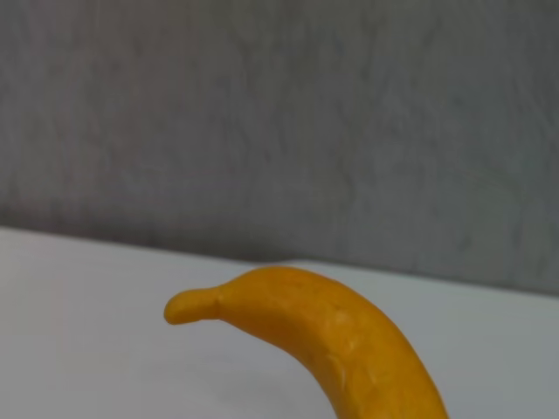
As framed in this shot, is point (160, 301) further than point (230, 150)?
No

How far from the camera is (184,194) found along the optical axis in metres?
0.557

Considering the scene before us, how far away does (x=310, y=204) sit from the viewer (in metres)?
0.528

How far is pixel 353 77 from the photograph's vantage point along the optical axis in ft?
1.567

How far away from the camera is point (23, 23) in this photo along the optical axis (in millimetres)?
527

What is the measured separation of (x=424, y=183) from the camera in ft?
1.621

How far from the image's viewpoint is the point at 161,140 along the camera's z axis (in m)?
0.541

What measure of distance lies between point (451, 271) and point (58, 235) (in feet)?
1.415

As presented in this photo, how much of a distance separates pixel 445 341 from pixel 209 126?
0.294m

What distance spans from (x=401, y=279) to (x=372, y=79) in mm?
192

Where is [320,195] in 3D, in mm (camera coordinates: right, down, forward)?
(34, -15, 522)

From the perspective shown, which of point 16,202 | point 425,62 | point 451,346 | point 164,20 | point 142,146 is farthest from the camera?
point 16,202

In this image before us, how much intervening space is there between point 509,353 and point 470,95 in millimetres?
215

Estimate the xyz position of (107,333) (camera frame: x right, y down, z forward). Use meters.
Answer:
(-0.135, 0.093, 0.406)

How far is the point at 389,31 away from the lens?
18.04 inches

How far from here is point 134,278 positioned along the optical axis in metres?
0.485

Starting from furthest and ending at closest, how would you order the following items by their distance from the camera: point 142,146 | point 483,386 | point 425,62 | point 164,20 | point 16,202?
point 16,202 > point 142,146 > point 164,20 > point 425,62 > point 483,386

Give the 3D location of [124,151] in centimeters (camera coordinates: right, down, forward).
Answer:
(-16.8, -6.2, 55.4)

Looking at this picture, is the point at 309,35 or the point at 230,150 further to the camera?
the point at 230,150

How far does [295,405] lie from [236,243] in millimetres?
243

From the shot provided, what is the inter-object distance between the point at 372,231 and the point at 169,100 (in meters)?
0.238

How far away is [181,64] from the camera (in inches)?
20.05

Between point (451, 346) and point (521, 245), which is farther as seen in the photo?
point (521, 245)
